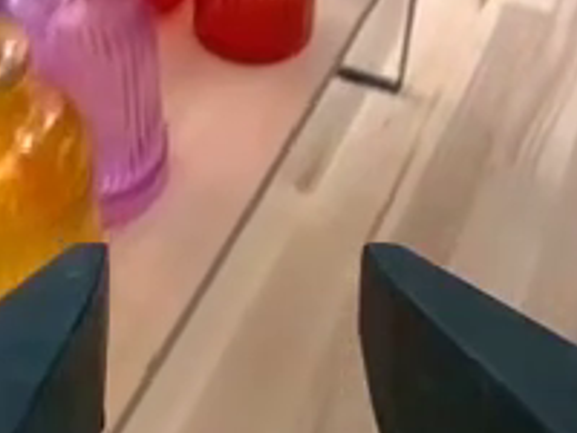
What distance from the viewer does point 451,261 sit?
0.564m

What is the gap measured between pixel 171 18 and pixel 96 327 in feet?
1.299

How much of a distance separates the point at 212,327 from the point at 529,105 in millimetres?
277

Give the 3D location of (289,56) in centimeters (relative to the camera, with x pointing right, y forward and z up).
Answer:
(0.0, 44.9, 7.7)

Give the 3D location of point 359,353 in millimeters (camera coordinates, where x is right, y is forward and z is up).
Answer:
(36, 520, -72)

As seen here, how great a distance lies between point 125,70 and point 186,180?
0.071m

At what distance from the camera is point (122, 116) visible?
1.149 ft

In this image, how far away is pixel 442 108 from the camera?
64.7 cm

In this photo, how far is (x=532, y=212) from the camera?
0.590 meters

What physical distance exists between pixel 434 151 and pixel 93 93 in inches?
12.97

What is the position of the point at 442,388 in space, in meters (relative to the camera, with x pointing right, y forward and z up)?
(0.013, 0.086, -0.015)

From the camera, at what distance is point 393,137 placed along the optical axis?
62.8 cm

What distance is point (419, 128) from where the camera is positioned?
2.078 feet

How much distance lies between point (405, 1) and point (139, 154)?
40.8 centimetres

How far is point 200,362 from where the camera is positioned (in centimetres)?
50.9

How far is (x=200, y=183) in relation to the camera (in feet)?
1.305

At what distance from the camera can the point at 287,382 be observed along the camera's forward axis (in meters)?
0.505
